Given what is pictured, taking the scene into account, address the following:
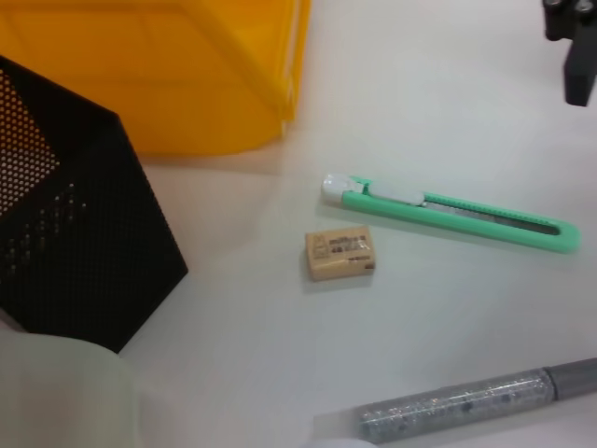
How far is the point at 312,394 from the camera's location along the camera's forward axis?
0.816 feet

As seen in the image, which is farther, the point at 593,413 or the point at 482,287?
the point at 482,287

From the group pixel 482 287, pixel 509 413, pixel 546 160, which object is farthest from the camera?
pixel 546 160

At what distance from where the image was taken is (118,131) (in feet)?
0.650

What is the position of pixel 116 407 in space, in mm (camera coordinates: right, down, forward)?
(-62, 64, 202)

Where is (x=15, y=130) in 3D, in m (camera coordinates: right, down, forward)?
(-0.119, -0.042, 0.247)

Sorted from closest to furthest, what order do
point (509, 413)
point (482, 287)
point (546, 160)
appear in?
point (509, 413) → point (482, 287) → point (546, 160)

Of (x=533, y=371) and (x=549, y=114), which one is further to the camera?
(x=549, y=114)

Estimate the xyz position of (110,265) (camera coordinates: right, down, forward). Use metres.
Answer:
(-0.073, 0.016, 0.230)

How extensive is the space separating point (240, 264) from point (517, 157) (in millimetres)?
165

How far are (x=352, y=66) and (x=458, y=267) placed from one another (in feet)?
0.519

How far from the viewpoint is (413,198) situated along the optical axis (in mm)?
292

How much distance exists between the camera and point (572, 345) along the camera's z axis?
25.4cm

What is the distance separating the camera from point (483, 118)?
33.6cm

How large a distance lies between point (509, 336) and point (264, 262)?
12.0 cm

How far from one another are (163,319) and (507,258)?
170mm

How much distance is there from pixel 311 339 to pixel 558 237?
0.130m

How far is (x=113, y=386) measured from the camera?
20.5cm

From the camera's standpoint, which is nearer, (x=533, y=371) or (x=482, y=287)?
(x=533, y=371)

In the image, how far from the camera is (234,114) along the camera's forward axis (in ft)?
0.961

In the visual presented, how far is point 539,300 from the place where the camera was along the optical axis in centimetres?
26.8

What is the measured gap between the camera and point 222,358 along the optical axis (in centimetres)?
26.1

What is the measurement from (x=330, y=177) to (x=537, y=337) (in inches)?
4.93
